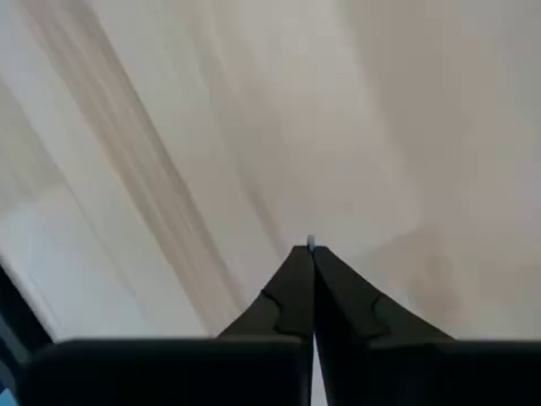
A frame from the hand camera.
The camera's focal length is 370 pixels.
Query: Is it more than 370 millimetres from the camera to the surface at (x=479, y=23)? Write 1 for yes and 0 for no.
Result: 0
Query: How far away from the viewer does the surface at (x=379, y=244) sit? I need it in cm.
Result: 18.5 centimetres.
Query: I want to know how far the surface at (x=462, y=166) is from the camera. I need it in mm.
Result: 178 millimetres.
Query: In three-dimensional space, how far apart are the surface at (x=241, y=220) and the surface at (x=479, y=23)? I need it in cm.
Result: 14.4 centimetres.
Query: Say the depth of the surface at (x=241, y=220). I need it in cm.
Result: 18.0 centimetres.
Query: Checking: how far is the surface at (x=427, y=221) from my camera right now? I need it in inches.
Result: 7.2 inches.
